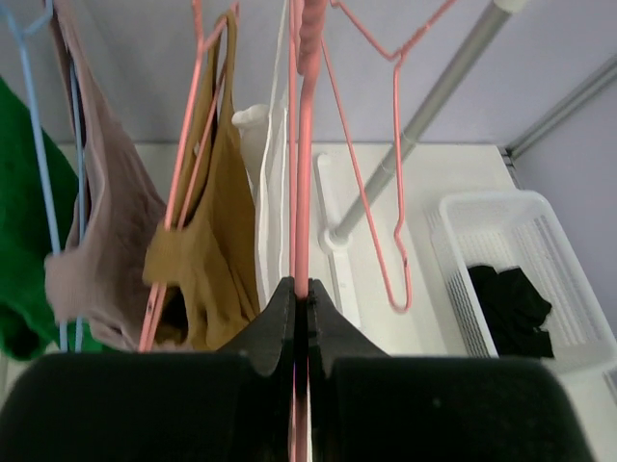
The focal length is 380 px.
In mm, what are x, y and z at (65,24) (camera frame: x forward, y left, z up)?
(306, 201, 173)

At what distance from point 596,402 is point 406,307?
0.430 m

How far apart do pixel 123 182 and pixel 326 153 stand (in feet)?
1.307

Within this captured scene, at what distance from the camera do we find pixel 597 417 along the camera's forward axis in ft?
2.319

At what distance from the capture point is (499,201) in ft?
2.413

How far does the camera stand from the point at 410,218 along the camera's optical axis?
2.546ft

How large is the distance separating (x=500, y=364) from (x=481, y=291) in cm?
70.7

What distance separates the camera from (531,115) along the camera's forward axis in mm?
863

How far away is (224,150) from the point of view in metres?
0.429

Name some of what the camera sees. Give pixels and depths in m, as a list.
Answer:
- black garment [509, 300]: 0.651 m

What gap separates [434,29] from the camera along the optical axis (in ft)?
1.913

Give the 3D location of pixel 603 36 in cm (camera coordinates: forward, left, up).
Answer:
(67.3, -52.9, 35.9)

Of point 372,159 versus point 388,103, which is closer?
point 388,103

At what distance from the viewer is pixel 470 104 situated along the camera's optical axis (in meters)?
0.780

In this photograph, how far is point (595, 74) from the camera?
76.6cm

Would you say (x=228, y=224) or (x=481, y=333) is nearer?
(x=228, y=224)

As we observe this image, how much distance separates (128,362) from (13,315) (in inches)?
15.12

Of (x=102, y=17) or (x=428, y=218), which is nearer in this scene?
(x=102, y=17)
